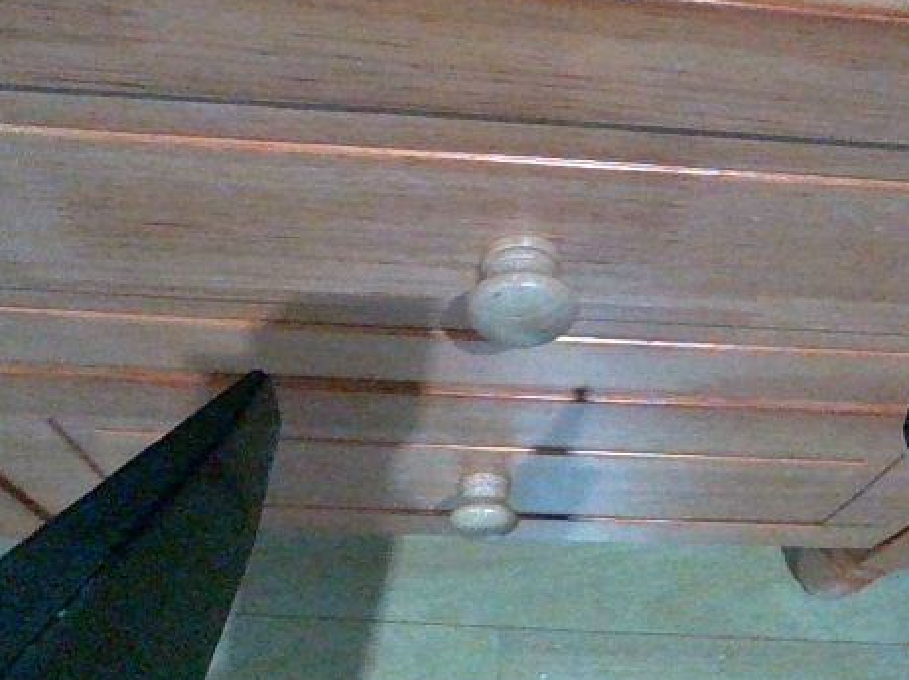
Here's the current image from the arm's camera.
### what's the forward distance to the closed drawer at (188, 211) from the fingertips along the gripper's pointing direction
I need it in cm. Return JSON.
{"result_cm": 6.1}

### aim check on the closed drawer at (188, 211), tolerance 3 cm
Return JSON.
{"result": false}

